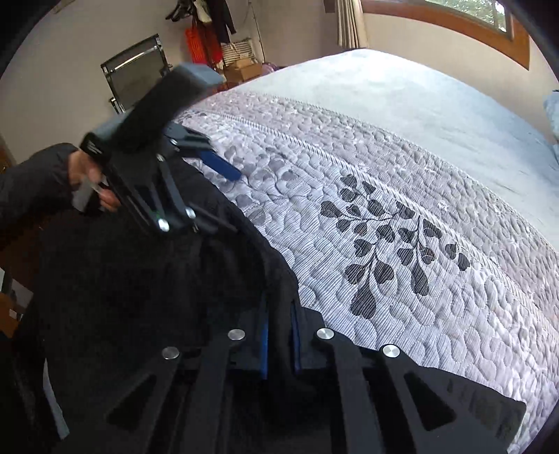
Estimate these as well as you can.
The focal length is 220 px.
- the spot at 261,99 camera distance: 0.466 m
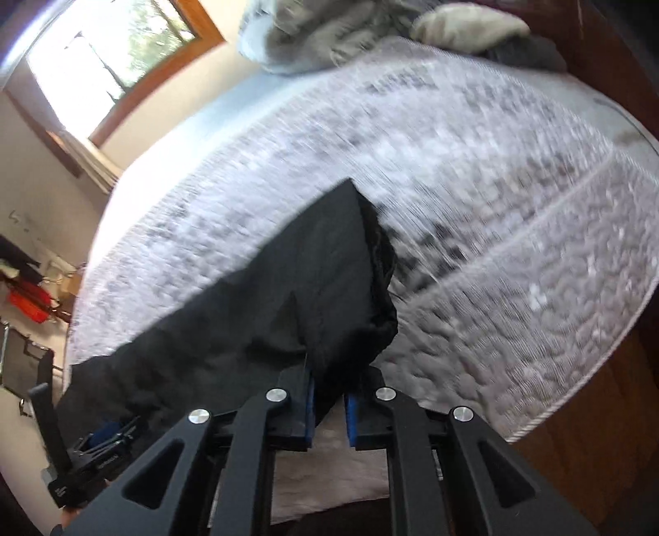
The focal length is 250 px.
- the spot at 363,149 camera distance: 0.318 m
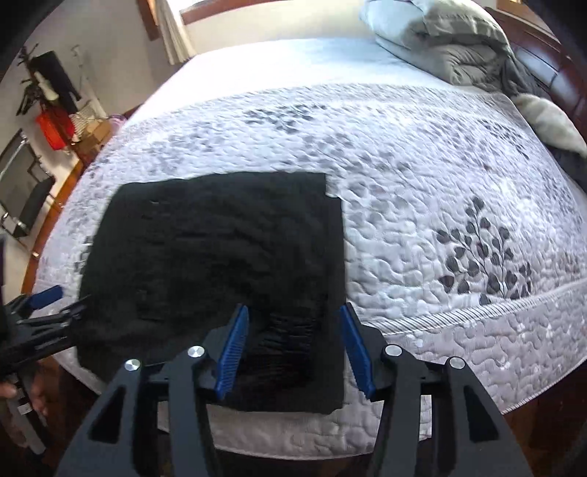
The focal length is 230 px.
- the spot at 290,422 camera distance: 0.171 m
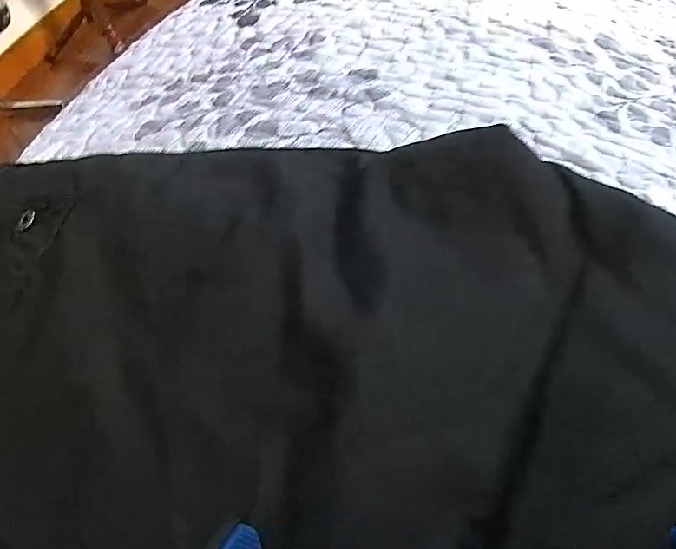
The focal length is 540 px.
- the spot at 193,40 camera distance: 0.454 m
